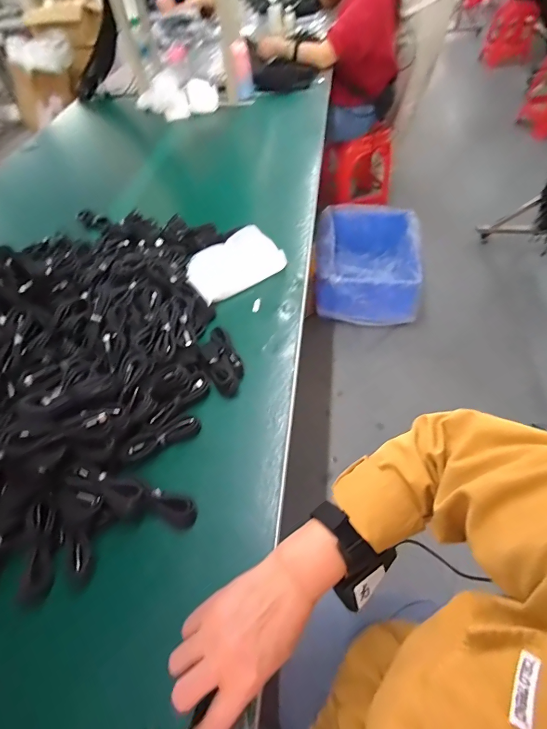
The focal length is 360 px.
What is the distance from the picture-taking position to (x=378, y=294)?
4.852ft

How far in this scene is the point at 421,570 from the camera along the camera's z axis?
1.550 feet

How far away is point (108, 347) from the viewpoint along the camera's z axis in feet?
1.761

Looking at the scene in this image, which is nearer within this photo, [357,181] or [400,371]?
[400,371]

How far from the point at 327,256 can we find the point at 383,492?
4.405 ft

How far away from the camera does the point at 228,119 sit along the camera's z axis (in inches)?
53.46

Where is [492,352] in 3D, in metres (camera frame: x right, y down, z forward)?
(0.917, -0.051, 1.518)

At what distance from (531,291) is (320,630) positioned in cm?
168.3

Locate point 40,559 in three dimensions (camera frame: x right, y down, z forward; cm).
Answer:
(-26.5, 22.2, 41.3)

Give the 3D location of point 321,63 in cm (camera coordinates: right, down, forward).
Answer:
(19.0, -119.5, 144.2)

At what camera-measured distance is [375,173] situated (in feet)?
7.228

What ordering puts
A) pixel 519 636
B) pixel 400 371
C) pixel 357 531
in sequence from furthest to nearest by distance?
1. pixel 400 371
2. pixel 357 531
3. pixel 519 636

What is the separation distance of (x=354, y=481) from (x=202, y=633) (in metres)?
0.184

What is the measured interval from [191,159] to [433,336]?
1.248 meters

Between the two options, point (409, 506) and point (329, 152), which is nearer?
point (409, 506)

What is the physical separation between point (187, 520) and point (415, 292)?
1.337 meters

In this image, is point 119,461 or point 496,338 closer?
point 119,461

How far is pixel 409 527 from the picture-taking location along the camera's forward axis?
334 mm

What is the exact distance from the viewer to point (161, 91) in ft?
4.048

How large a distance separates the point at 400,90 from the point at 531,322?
1235 mm

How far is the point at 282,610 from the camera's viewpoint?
30.9 cm

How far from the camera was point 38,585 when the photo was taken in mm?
402

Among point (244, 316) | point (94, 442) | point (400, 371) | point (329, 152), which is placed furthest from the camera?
point (329, 152)
